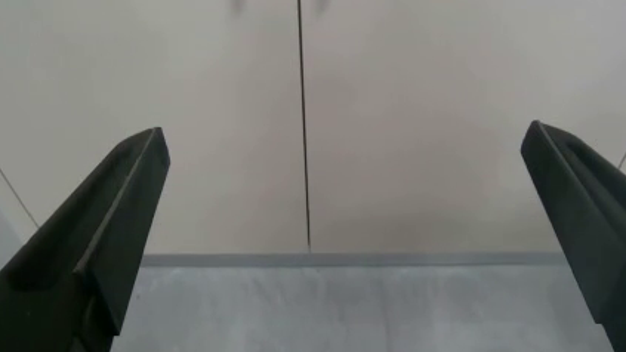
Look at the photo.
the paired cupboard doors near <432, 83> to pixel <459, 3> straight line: 86 millimeters
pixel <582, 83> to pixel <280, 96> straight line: 310 millimeters
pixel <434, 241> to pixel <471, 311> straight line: 153 millimeters
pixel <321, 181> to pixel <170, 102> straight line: 194 millimeters
